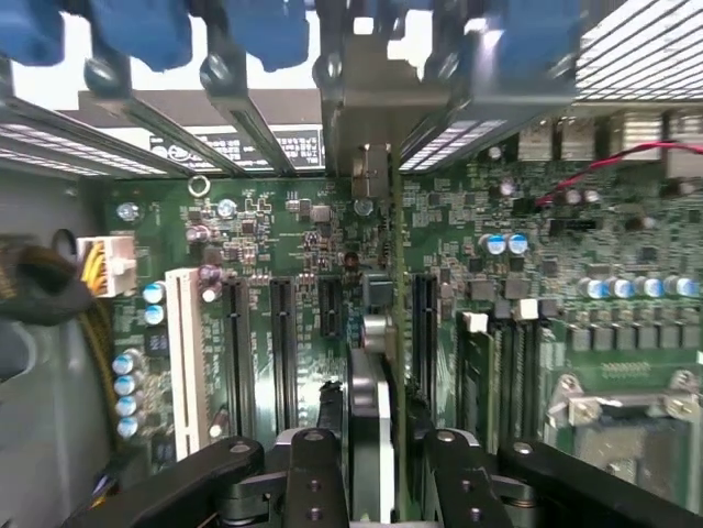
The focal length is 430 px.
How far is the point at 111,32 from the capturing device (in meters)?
0.064

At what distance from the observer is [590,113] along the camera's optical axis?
0.161 m

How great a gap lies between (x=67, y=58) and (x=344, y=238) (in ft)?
0.414

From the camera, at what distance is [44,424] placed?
153mm

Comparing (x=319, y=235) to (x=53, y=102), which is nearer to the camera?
(x=53, y=102)

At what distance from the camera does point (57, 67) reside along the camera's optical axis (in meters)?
0.074

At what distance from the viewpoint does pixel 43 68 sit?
0.241 feet

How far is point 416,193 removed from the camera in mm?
188

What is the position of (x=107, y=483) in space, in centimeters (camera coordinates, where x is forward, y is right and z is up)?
(16.9, -9.6, -8.5)

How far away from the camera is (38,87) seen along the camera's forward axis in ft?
0.252

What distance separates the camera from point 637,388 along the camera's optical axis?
0.653 feet

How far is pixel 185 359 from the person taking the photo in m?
0.179

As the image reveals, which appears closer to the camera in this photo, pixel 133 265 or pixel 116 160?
pixel 116 160

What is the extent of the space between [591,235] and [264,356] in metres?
0.156

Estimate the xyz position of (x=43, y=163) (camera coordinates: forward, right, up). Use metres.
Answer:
(0.133, -0.096, 0.033)

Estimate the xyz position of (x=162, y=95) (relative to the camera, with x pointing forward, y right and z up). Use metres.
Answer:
(0.080, -0.035, 0.032)

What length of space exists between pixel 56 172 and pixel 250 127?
0.095m

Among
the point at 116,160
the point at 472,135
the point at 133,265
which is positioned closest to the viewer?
the point at 472,135

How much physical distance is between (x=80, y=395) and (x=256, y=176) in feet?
0.375

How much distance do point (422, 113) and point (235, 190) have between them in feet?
0.376

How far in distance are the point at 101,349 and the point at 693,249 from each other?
26.6cm

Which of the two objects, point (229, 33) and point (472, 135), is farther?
point (472, 135)

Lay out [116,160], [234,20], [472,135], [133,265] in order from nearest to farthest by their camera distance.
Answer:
1. [234,20]
2. [472,135]
3. [116,160]
4. [133,265]
